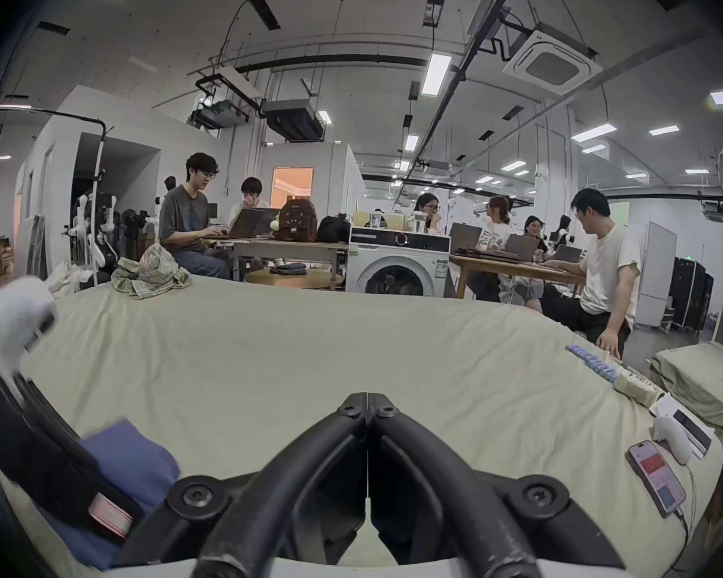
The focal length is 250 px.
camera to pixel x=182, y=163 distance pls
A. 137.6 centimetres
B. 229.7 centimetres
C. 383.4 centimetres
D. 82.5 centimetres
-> C. 383.4 centimetres
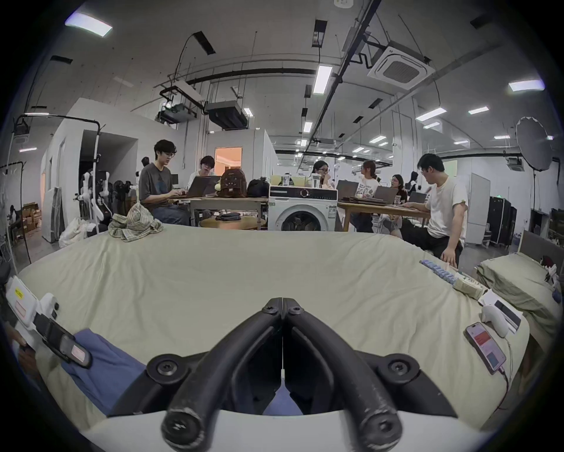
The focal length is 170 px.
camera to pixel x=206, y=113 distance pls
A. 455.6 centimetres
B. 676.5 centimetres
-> A. 455.6 centimetres
